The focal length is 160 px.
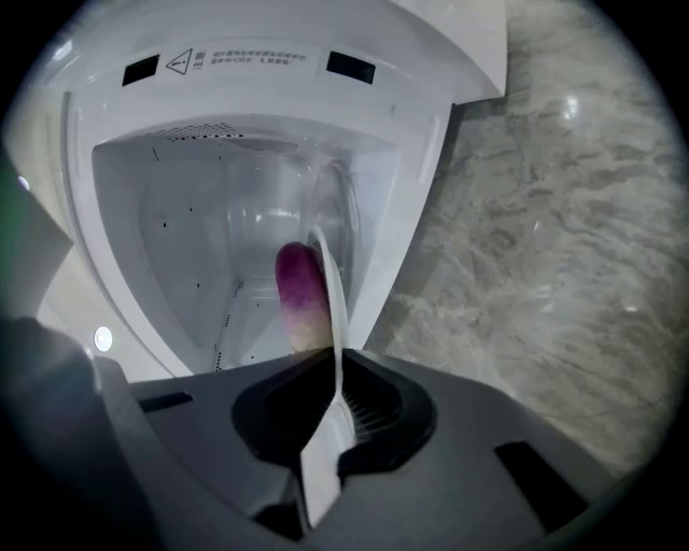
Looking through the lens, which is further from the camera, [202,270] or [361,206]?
[202,270]

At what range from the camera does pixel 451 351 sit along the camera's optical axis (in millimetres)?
95

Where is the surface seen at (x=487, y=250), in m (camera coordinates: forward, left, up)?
(0.074, -0.081, 0.013)

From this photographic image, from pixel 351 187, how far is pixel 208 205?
0.24m

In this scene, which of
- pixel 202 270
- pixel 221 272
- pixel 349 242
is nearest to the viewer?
pixel 349 242

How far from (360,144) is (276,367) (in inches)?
5.30

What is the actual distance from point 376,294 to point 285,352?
0.700 feet

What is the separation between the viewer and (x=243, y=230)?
0.31 m

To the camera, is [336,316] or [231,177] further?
[231,177]

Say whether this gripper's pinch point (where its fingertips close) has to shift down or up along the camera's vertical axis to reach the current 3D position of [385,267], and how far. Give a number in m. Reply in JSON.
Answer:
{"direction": "up", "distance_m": 0.057}

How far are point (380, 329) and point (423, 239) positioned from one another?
111 mm

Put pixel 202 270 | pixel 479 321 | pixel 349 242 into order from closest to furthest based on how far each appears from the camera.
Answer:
pixel 479 321 → pixel 349 242 → pixel 202 270

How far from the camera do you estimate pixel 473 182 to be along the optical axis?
0.07 meters

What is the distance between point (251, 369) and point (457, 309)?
125mm

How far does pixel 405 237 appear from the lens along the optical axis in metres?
0.11

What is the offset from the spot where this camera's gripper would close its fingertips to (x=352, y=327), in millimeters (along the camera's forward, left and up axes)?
(46, -16, 0)

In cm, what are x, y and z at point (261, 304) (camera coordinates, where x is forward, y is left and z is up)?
(32.7, 17.9, -6.7)

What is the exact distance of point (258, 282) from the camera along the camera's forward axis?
0.36m

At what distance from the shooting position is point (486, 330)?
7.4cm

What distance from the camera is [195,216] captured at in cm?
18.4

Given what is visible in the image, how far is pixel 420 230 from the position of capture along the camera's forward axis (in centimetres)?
12.1

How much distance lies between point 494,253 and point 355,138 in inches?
3.85

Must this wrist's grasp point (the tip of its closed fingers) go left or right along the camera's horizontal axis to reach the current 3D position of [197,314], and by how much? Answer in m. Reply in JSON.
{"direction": "left", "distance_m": 0.202}

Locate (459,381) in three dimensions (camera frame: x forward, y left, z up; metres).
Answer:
(0.057, -0.052, -0.049)

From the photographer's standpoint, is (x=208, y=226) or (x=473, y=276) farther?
(x=208, y=226)

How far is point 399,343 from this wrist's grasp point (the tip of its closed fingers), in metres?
0.08

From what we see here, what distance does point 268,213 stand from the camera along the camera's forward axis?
1.032 feet
